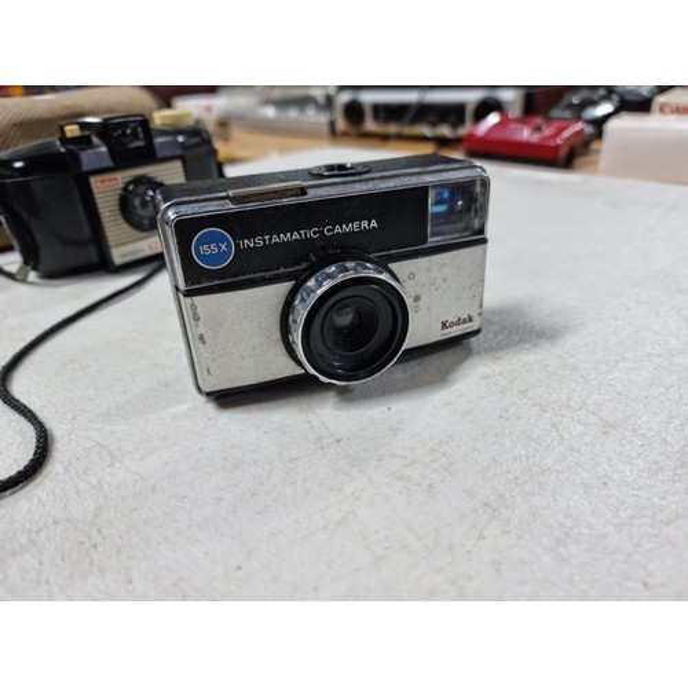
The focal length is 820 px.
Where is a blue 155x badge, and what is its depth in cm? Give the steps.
Pixel: (212, 248)
Edge pixels: (193, 244), (233, 253)
Span in pixels = √((233 - 193)² + (253 - 244)²) = 41 px
Physical span ≈ 1.3 cm
Depth = focal length × physical span / span in pixels = 820 × 1.3 / 41 = 26.0 cm
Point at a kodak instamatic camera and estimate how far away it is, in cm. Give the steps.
Pixel: (324, 269)
Edge pixels: (175, 296), (483, 238)
Span in pixels = √((483 - 175)² + (296 - 238)²) = 313 px
Physical span ≈ 10.2 cm
Depth = focal length × physical span / span in pixels = 820 × 10.2 / 313 = 26.7 cm
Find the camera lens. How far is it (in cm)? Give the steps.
Pixel: (348, 322)
Edge pixels: (306, 369), (391, 275)
Span in pixels = √((391 - 306)² + (369 - 275)²) = 127 px
Physical span ≈ 4.2 cm
Depth = focal length × physical span / span in pixels = 820 × 4.2 / 127 = 27.1 cm
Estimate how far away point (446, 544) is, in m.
0.225
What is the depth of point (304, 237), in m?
0.262
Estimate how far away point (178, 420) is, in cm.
27.4
